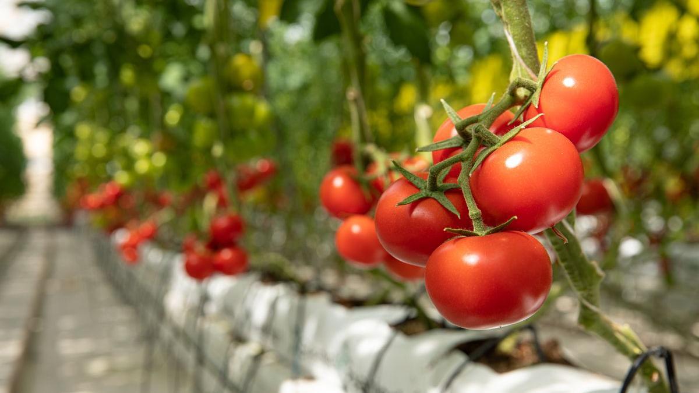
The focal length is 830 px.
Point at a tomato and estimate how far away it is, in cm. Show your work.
Location: (488, 280)
Opposite edges: (426, 288), (551, 270)
Size in pixels = sqrt((551 - 426)^2 + (288 - 270)^2) = 126 px
Real size: about 6.9 cm
Depth = focal length * real size / size in pixels = 830 * 6.9 / 126 = 45.5 cm
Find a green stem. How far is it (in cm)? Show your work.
Location: (468, 186)
Opposite edges: (473, 136), (476, 233)
Size in pixels = sqrt((476 - 473)^2 + (233 - 136)^2) = 97 px
Real size: about 5.3 cm
Depth = focal length * real size / size in pixels = 830 * 5.3 / 97 = 45.4 cm
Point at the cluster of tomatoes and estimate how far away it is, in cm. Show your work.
Location: (499, 197)
Opposite edges: (360, 262), (616, 103)
Size in pixels = sqrt((616 - 360)^2 + (262 - 103)^2) = 301 px
Real size: about 16.7 cm
Depth = focal length * real size / size in pixels = 830 * 16.7 / 301 = 46.0 cm
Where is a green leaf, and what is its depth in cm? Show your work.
Location: (443, 144)
Opposite edges: (417, 150), (462, 140)
Size in pixels = sqrt((462 - 417)^2 + (150 - 140)^2) = 46 px
Real size: about 2.6 cm
Depth = focal length * real size / size in pixels = 830 * 2.6 / 46 = 46.9 cm
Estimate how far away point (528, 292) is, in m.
0.454
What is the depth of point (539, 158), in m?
0.439
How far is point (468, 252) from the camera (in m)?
0.455
